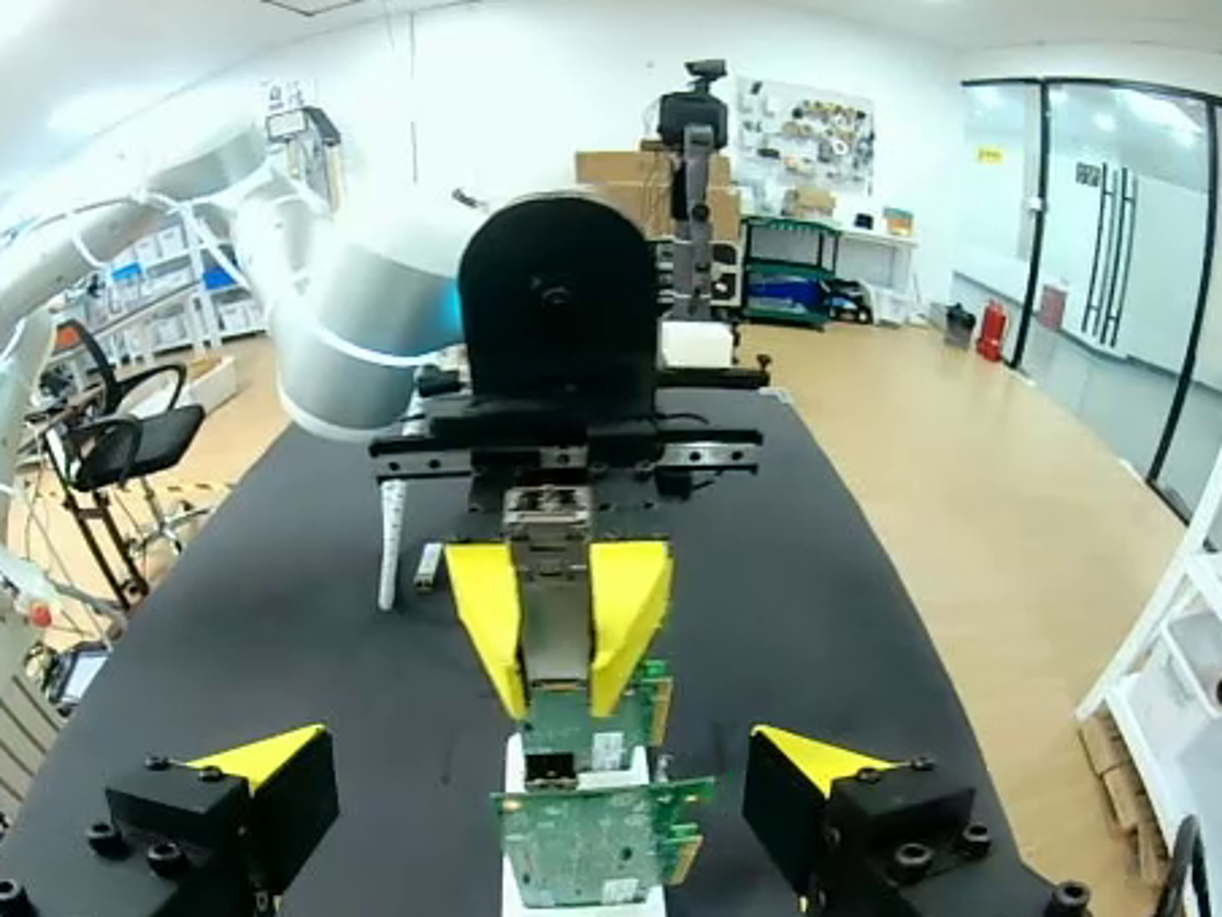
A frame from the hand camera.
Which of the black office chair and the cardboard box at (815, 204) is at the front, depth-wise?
That's the black office chair.
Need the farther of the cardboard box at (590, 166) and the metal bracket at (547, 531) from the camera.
The cardboard box is the more distant one.
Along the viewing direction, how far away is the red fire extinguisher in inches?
Around 120.1 inches.
